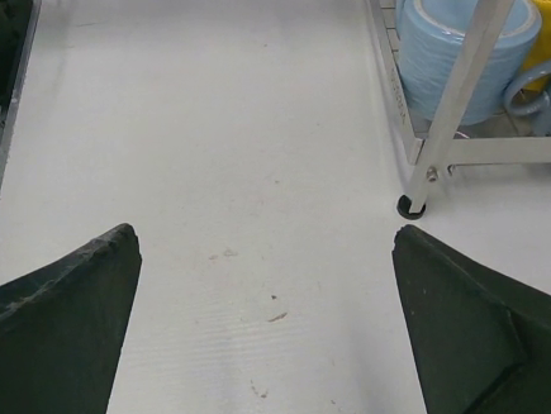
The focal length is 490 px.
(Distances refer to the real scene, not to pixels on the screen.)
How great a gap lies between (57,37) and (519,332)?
62.3cm

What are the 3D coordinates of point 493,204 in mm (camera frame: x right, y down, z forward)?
(189, -2, 428)

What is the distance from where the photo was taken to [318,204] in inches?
17.05

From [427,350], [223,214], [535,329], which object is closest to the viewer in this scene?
[535,329]

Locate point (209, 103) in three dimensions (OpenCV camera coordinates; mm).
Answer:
(-68, -108, 505)

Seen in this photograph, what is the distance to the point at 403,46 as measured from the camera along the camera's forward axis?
0.397 meters

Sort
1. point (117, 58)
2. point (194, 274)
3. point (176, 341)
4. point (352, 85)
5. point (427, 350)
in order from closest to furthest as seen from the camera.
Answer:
point (427, 350)
point (176, 341)
point (194, 274)
point (352, 85)
point (117, 58)

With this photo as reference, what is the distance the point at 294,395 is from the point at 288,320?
0.053m

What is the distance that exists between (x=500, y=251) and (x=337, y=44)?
29.0 cm

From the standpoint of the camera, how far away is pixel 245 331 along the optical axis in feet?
1.219

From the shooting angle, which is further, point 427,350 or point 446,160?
point 446,160

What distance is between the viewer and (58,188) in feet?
1.478

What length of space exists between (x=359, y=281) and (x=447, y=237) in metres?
0.087

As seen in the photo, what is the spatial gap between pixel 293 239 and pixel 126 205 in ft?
0.499

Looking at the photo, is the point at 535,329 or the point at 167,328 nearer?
the point at 535,329

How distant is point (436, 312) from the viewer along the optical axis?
0.116 m

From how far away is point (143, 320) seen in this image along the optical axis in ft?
1.240

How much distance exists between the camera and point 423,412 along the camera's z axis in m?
0.337

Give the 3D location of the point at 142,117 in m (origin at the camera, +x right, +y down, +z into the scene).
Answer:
(-0.136, -0.092, 0.498)

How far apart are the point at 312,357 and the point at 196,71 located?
330 mm

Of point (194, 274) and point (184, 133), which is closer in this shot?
point (194, 274)

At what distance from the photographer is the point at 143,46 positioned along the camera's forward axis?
56.2 cm

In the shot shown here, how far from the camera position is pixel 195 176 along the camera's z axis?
1.489ft
